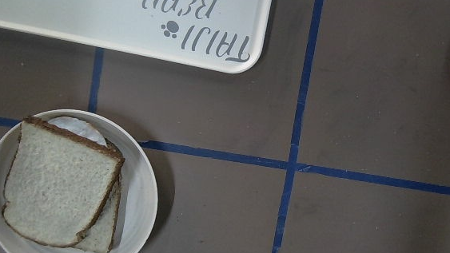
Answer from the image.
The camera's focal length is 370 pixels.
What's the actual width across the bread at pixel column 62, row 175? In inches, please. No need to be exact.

About 4 inches.

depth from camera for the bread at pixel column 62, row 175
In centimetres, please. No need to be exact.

The camera is 40 centimetres from the bread at pixel column 62, row 175.

